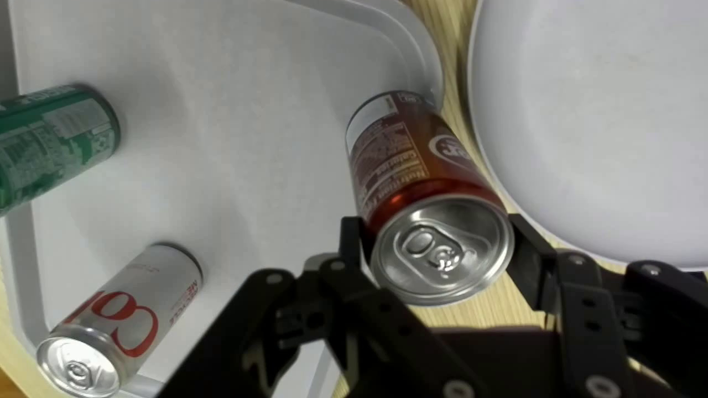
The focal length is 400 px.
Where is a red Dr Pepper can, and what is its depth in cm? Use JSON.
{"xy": [431, 208], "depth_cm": 14.3}
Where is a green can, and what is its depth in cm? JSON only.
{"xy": [60, 130], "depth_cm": 23.8}
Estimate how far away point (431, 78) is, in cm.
23.2
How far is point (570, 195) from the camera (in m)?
0.257
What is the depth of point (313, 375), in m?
0.367
